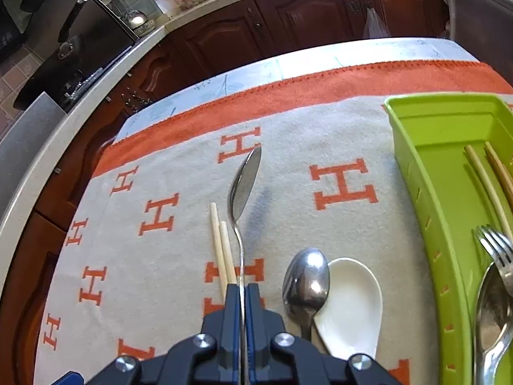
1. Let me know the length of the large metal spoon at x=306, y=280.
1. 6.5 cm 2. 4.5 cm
2.
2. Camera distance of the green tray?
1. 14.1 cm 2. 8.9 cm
1.
